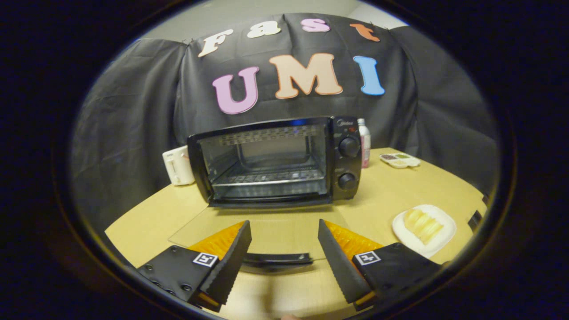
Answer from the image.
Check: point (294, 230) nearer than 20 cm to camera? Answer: no
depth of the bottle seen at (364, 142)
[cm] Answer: That's 46.4 cm.
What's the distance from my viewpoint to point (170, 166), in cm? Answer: Point (170, 166) sits about 45.2 cm away.
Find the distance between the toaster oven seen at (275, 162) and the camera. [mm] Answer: Estimated at 484 mm.
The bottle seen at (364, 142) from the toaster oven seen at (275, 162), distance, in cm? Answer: Around 32.6 cm, point to point.
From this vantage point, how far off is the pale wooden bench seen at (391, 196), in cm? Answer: 29.4 cm or so.
